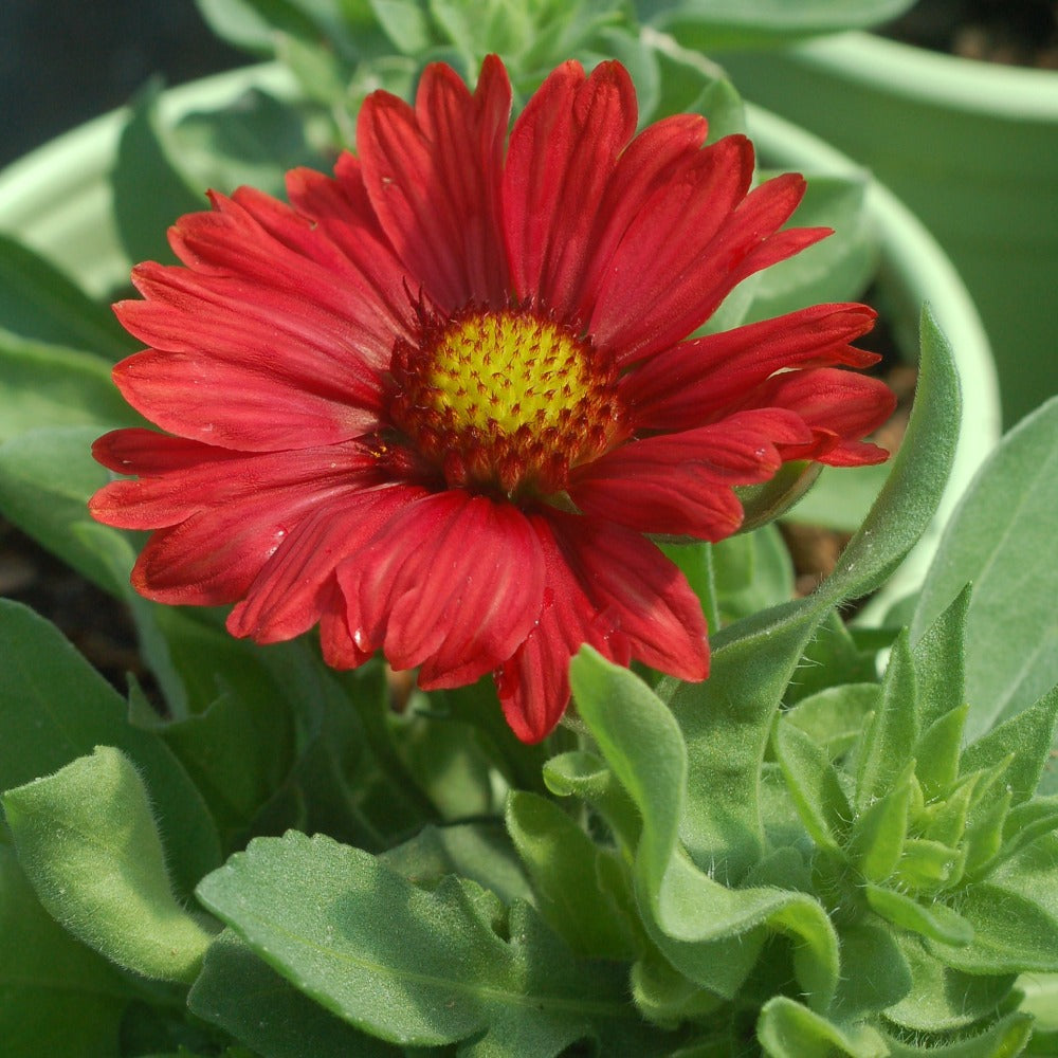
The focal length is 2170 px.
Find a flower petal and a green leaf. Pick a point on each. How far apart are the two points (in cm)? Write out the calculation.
Flower petal: pixel (216, 508), depth ≈ 20.6 cm
Green leaf: pixel (785, 633), depth ≈ 19.9 cm
Gap in the image plane ≈ 5.4 cm
Depth gap = 20.6 − 19.9 = 0.7 cm
Total distance = √(gap in the image plane² + depth gap²) = √(5.4² + 0.7²) = 5.4 cm
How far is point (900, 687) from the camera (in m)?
0.206
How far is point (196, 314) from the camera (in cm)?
21.2
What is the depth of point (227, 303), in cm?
21.5
